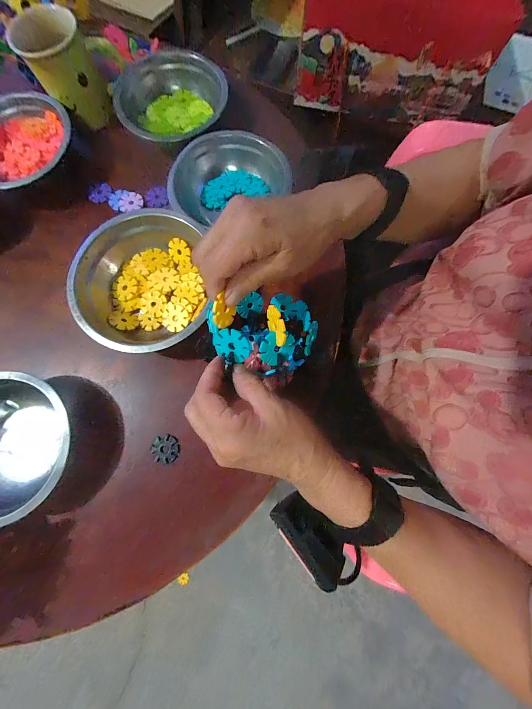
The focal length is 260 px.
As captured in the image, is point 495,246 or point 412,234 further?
point 412,234

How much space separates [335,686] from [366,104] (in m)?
1.454

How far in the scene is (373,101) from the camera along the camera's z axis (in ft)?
1.900

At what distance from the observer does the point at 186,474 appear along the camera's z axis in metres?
0.291

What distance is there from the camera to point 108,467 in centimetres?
29.7

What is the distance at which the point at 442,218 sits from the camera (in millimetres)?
266

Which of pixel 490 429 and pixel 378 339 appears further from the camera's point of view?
pixel 378 339

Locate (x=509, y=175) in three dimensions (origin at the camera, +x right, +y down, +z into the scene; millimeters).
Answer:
(193, -142, 209)

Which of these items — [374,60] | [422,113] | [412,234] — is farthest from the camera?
[422,113]

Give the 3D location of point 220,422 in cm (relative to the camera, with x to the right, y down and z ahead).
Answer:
(-3.2, 4.8, 18.6)

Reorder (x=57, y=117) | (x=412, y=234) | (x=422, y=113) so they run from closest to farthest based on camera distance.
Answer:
(x=412, y=234) → (x=57, y=117) → (x=422, y=113)

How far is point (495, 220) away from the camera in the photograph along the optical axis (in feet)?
0.653

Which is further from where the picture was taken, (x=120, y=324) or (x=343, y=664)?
(x=343, y=664)

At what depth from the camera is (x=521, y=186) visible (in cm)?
20.1

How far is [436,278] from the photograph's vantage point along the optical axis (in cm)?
25.4

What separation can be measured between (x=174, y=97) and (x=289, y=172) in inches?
8.40

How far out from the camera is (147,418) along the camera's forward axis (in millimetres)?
311

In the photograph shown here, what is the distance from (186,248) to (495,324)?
31.3cm

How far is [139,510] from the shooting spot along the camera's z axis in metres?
0.285

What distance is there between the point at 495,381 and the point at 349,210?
156 millimetres

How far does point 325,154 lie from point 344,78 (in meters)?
0.181

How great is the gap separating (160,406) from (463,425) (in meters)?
0.299

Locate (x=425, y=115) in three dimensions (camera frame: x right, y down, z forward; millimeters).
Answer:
(356, -533, 589)
